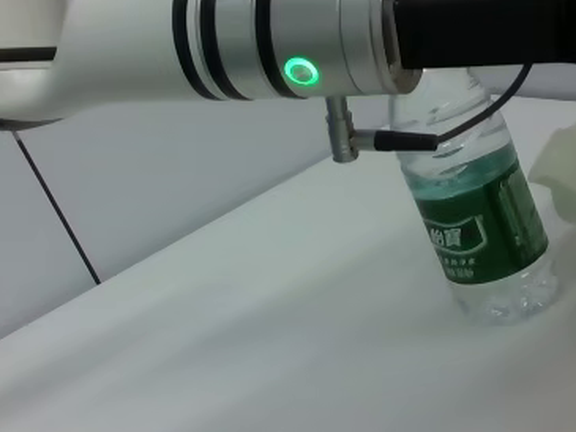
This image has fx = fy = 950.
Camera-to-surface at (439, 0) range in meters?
About 0.357 m.
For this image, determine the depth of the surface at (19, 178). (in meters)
0.858 m, roughly.
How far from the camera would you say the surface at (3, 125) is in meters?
0.457 m.
